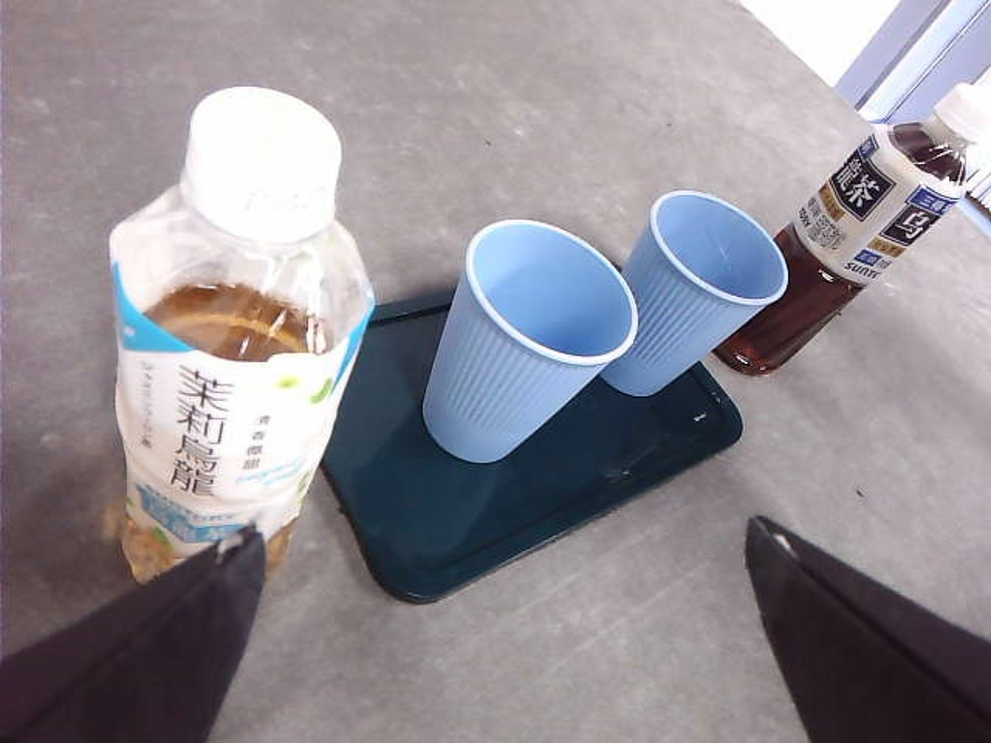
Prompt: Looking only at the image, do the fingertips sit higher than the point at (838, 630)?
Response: Yes.

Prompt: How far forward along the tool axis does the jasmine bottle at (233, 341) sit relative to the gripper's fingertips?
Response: The jasmine bottle at (233, 341): 4.9 cm.

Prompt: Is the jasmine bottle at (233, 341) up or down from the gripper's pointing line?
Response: The gripper should go up.

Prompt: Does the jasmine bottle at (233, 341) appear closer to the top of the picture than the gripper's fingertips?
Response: Yes.

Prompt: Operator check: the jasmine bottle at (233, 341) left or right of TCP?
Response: Confirmed: left.

